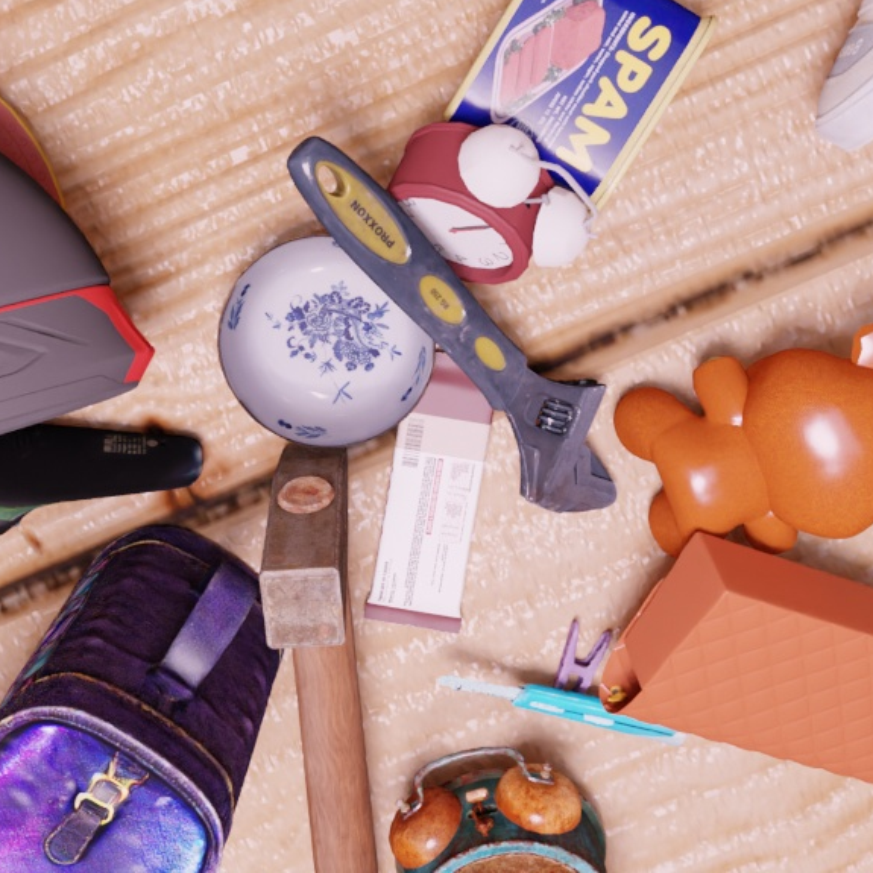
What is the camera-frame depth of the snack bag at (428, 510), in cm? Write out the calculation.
Opposite edges: (444, 353), (398, 623)
Real size across the line of sight: about 15.2 cm
Apparent size = sqrt((444 - 398)^2 + (623 - 353)^2) = 274 px
Focal length: about 1390 px
Distance = focal length * real size / apparent size = 1390 * 15.2 / 274 = 77.1 cm
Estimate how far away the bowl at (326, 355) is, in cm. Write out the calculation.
Opposite edges: (241, 274), (392, 428)
Real size across the line of sight: about 11.5 cm
Apparent size = sqrt((392 - 241)^2 + (428 - 274)^2) = 216 px
Distance = focal length * real size / apparent size = 1390 * 11.5 / 216 = 74.0 cm
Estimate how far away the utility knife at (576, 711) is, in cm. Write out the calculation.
Opposite edges: (444, 675), (684, 735)
Real size across the line of sight: about 13.8 cm
Apparent size = sqrt((684 - 444)^2 + (735 - 675)^2) = 247 px
Distance = focal length * real size / apparent size = 1390 * 13.8 / 247 = 77.7 cm
